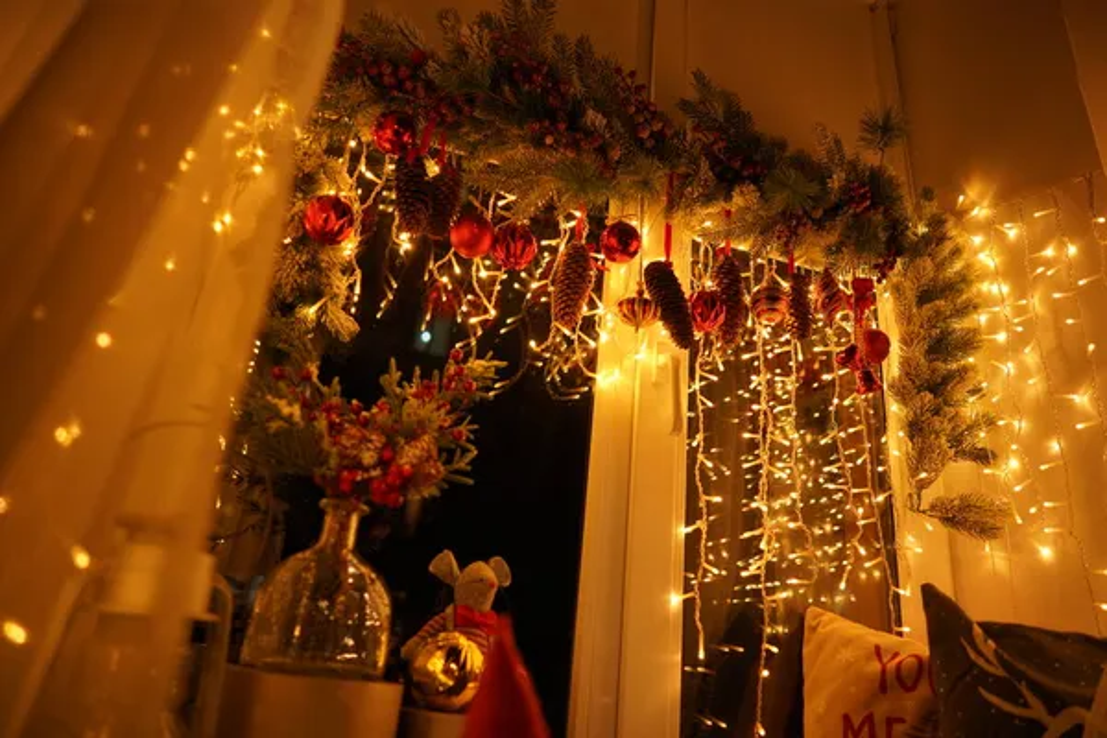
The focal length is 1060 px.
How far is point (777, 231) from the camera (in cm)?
177.4
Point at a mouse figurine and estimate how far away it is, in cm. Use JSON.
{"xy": [465, 602], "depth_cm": 140.1}
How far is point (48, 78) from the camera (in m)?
1.08
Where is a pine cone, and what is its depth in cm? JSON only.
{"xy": [731, 299], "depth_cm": 169.1}
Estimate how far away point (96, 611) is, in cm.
96.4
